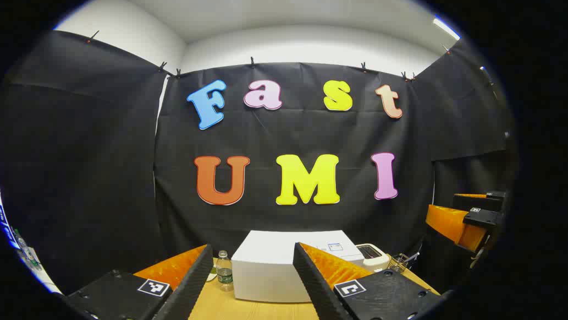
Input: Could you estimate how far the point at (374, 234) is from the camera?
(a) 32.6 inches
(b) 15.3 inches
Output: a
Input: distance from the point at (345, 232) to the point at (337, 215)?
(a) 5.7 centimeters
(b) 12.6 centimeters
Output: b
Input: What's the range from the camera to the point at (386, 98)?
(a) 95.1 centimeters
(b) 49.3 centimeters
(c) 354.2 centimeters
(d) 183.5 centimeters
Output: a
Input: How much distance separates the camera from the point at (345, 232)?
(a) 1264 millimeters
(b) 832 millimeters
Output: b
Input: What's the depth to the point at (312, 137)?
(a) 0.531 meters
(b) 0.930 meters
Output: b
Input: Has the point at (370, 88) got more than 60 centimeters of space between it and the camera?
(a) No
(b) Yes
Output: b
